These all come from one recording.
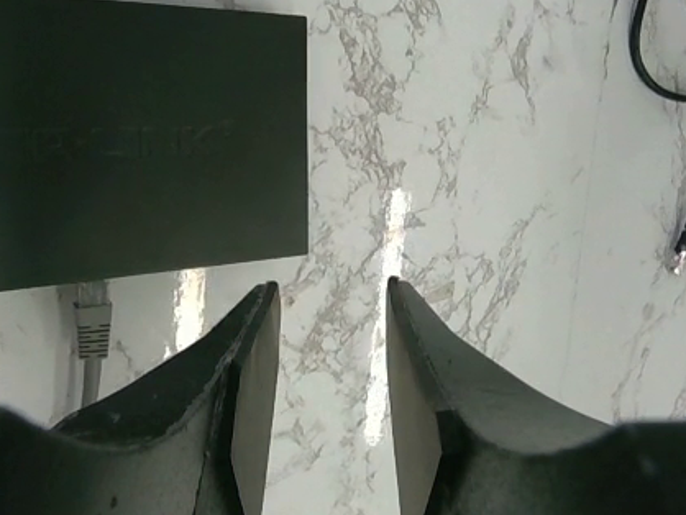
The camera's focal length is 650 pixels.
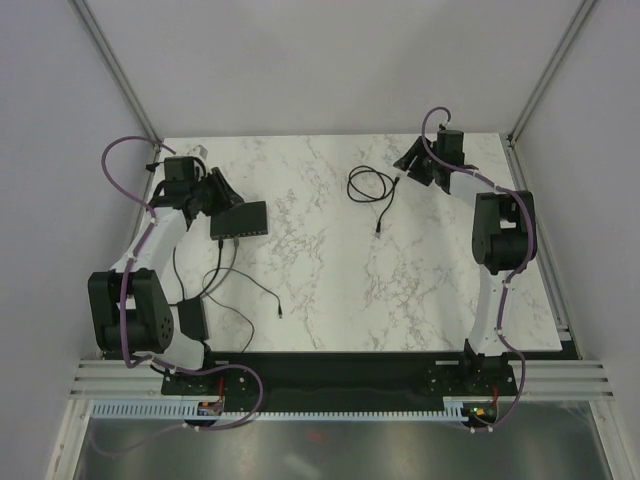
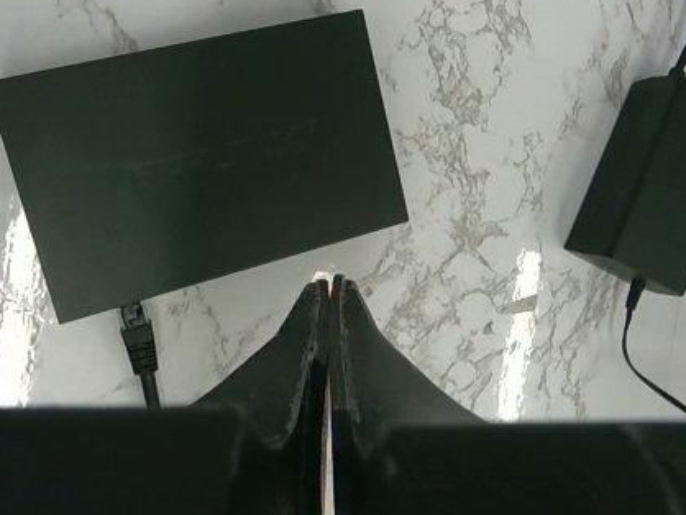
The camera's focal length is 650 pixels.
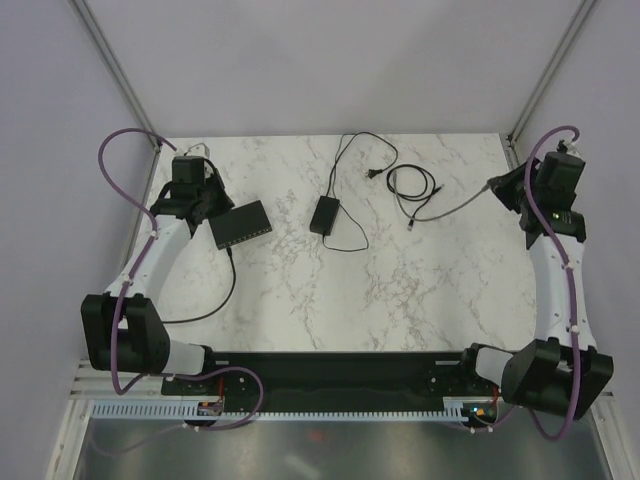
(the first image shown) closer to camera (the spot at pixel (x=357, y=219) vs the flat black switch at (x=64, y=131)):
the flat black switch at (x=64, y=131)
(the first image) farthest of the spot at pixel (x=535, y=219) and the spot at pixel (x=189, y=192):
the spot at pixel (x=535, y=219)
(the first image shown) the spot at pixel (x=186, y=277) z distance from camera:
27.6 cm
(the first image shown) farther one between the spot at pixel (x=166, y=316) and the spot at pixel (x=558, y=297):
the spot at pixel (x=558, y=297)
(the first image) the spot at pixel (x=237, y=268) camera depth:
28.7 cm
